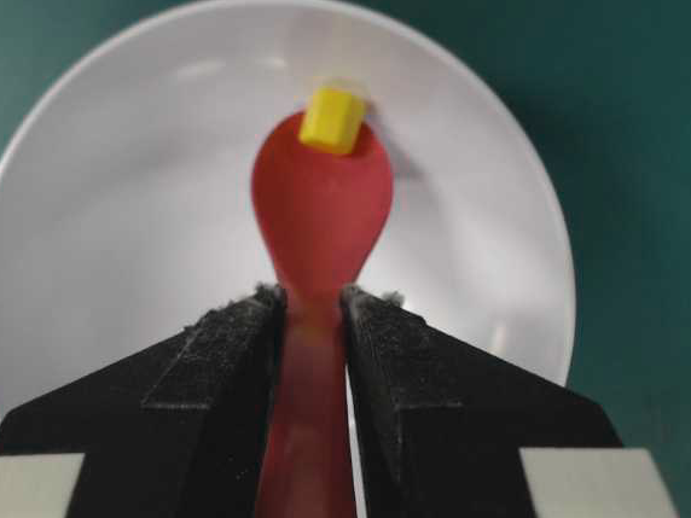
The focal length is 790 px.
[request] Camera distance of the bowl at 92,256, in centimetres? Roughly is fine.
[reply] 23 cm
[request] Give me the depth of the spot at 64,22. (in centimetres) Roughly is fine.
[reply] 26 cm
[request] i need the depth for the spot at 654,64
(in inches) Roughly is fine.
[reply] 10 in
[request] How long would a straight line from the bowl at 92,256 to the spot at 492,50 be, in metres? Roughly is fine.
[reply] 0.14 m
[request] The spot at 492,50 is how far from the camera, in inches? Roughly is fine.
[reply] 10 in
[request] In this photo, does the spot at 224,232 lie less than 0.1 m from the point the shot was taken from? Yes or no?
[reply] no
